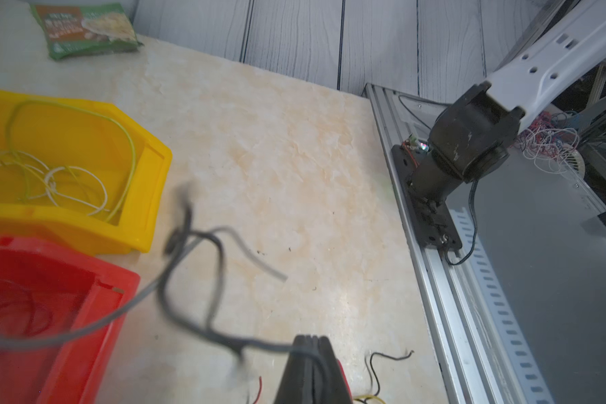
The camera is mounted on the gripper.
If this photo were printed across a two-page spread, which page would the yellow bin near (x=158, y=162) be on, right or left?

Left

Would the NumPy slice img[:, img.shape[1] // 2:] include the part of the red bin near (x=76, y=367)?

No

